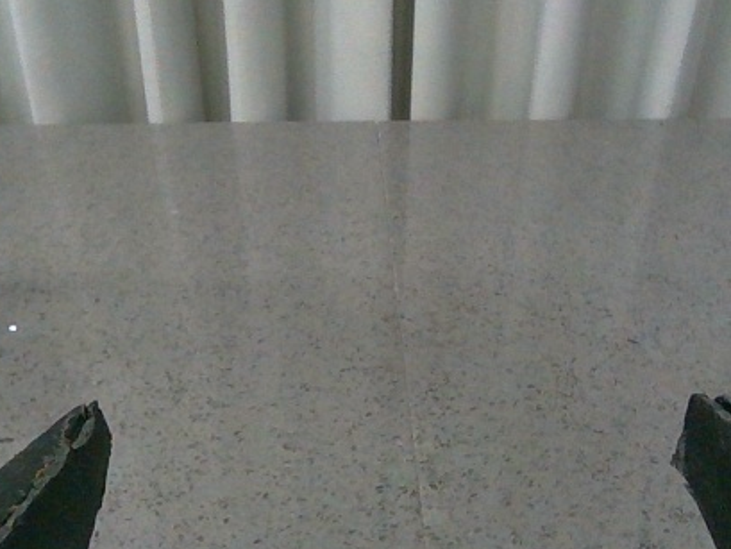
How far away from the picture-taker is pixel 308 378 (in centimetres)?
35.6

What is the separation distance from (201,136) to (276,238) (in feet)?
0.714

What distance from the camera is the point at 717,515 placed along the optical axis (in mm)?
97

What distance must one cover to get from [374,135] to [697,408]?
57.9 centimetres

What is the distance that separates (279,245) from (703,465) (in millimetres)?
389

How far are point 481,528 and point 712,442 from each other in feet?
0.651

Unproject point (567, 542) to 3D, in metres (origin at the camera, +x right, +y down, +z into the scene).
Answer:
(0.077, 0.102, 0.277)

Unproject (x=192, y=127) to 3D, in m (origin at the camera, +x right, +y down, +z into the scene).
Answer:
(-0.167, -0.141, 0.674)

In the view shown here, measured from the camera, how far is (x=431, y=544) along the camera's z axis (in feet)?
0.899

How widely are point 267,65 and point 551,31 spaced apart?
269 mm

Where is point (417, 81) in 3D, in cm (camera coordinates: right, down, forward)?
(4.9, -18.7, 68.9)

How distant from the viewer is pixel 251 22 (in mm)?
651

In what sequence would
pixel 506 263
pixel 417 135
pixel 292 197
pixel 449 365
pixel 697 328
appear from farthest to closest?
pixel 417 135 → pixel 292 197 → pixel 506 263 → pixel 697 328 → pixel 449 365

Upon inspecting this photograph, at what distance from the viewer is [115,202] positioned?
1.725 ft

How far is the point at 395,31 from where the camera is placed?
675 millimetres

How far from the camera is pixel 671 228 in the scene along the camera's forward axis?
0.507 metres

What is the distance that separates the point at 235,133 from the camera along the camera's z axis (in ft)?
2.169

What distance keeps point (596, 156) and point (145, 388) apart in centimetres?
44.3

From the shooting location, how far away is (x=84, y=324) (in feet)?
1.280

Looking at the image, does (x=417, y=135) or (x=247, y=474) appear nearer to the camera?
(x=247, y=474)

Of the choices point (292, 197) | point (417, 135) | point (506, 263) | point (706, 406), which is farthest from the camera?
point (417, 135)

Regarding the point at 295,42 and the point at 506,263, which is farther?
the point at 295,42

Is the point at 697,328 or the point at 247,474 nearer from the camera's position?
the point at 247,474
